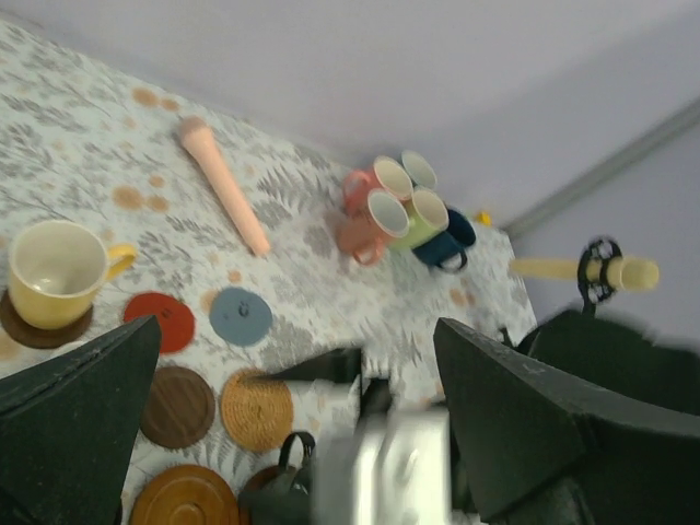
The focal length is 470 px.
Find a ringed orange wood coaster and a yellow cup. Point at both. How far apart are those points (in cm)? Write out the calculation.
Ringed orange wood coaster: pixel (188, 498), depth ≈ 47.2 cm
Yellow cup: pixel (62, 263), depth ≈ 48.4 cm
Offset in the image plane ≈ 27.2 cm
Depth offset = 48.4 - 47.2 = 1.2 cm
Distance = sqrt(offset in the image plane^2 + depth offset^2) = sqrt(27.2^2 + 1.2^2) = 27.2 cm
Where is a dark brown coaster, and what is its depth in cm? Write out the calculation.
Position in the image: (178, 415)
Opposite edges: (168, 447), (191, 371)
Size in pixels = sqrt((191 - 168)^2 + (447 - 371)^2) = 79 px
Actual size ≈ 8.6 cm
Depth = focal length * actual size / size in pixels = 470 * 8.6 / 79 = 51.2 cm
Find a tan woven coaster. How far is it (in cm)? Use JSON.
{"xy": [256, 404], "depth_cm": 56.4}
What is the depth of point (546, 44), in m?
0.738
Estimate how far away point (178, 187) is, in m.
0.673
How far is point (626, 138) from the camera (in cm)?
92.0
